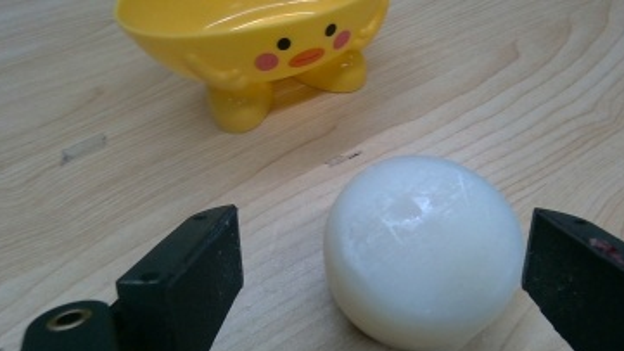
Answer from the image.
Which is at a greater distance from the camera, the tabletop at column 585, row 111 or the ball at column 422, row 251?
It's the tabletop.

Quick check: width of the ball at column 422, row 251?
6.2 centimetres

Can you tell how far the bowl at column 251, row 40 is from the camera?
I'd say 14.3 centimetres.

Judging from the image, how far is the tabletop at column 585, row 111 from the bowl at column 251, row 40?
Around 17.6 centimetres, point to point.

